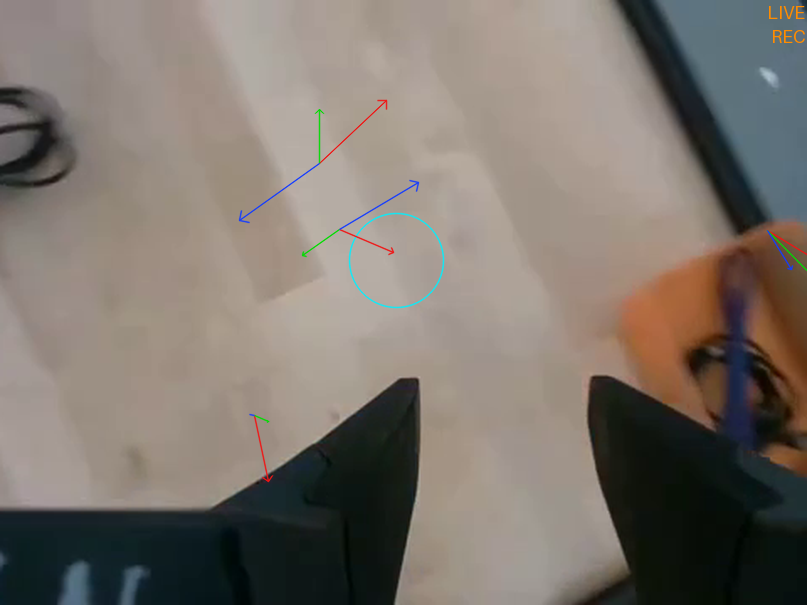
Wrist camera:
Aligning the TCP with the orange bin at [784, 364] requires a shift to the right.
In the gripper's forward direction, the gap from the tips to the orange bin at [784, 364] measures 10.5 inches.
